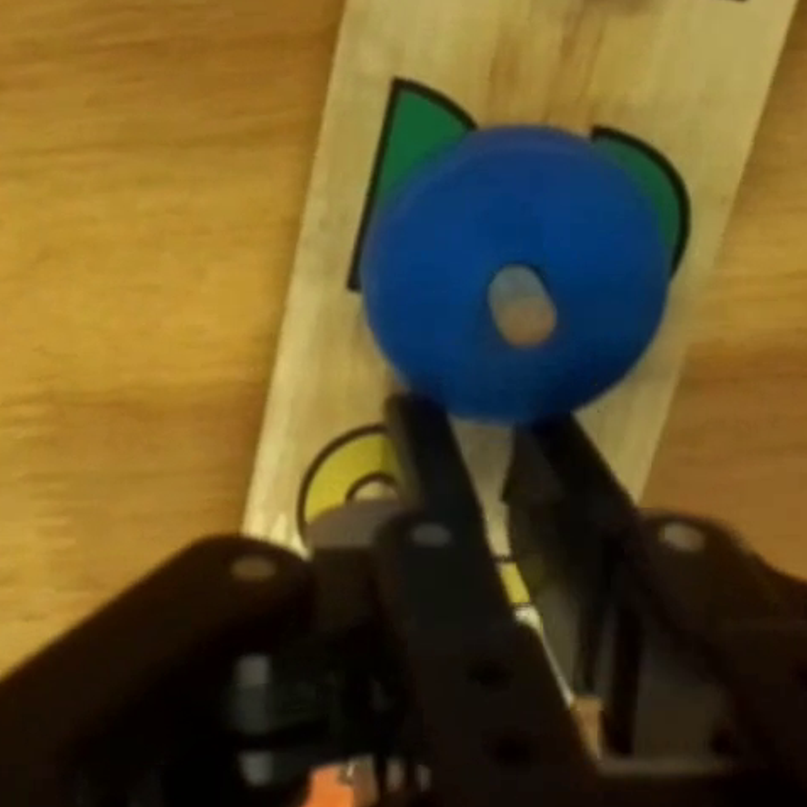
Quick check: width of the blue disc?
3.8 centimetres
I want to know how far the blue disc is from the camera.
15.5 centimetres
